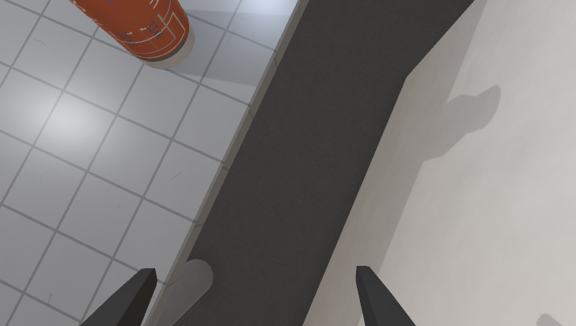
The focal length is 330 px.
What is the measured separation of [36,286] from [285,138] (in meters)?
0.681

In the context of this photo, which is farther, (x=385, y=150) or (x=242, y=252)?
(x=242, y=252)

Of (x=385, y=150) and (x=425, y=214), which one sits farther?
(x=385, y=150)

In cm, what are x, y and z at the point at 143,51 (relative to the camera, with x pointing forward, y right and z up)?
(23.3, -10.2, 8.0)

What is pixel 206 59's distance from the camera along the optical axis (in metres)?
0.266

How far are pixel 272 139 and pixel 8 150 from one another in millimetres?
654

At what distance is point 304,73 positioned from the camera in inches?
35.70

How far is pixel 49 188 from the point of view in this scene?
259mm

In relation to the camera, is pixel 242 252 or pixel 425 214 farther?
pixel 242 252

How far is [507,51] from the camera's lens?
33.3 cm

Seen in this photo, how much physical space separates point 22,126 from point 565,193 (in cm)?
38.0

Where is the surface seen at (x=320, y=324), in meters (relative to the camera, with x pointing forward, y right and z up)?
(0.652, 0.063, -0.314)

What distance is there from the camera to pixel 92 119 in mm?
264

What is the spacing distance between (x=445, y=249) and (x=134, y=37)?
0.296 m

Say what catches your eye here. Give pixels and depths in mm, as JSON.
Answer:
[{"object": "bottle", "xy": [127, 7], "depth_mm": 186}]

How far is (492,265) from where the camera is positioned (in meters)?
0.219

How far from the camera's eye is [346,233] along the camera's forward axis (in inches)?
30.97

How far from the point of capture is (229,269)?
859 mm
